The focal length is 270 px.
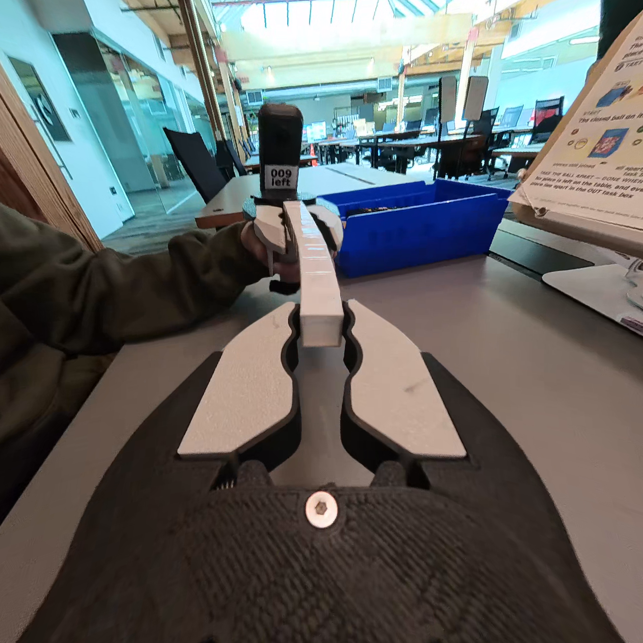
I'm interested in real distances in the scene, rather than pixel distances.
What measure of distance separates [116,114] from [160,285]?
229.53 inches

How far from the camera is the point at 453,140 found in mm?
2813

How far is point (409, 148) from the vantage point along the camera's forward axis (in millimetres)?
3201

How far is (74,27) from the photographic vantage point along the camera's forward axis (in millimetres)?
3543

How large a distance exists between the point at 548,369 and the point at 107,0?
6.808 m

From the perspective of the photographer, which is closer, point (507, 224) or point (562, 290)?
point (562, 290)

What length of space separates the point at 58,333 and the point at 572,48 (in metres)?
7.386

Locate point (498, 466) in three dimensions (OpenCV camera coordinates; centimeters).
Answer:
(4.0, 3.3, 6.1)

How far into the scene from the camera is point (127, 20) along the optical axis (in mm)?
4348

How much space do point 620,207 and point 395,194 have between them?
395mm

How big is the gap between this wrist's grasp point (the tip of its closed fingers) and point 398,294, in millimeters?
277

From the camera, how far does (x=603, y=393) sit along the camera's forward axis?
228mm

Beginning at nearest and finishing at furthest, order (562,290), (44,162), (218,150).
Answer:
(562,290) < (44,162) < (218,150)

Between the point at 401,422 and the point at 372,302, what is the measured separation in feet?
1.056

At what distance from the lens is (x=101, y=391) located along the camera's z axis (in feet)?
0.932

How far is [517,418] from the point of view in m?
0.216

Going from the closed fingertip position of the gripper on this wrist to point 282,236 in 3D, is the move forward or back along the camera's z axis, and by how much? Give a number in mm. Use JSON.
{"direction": "forward", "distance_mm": 78}

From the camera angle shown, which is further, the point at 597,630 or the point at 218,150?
the point at 218,150

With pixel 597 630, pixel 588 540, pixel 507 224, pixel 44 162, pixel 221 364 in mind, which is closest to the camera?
pixel 597 630

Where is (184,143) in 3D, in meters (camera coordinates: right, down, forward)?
(-0.608, -0.793, 1.200)

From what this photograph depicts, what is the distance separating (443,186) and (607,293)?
14.17 inches

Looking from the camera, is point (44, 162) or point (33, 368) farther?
point (44, 162)

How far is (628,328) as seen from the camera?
0.938 feet

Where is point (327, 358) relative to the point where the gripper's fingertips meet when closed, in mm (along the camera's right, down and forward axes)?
(6, 49, 151)

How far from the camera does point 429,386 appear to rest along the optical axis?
0.081 m

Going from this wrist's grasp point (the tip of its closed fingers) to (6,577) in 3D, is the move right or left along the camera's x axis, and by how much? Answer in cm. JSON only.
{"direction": "left", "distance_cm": 18.9}

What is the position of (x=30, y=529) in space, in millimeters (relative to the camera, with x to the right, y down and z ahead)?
(-196, 140, 182)
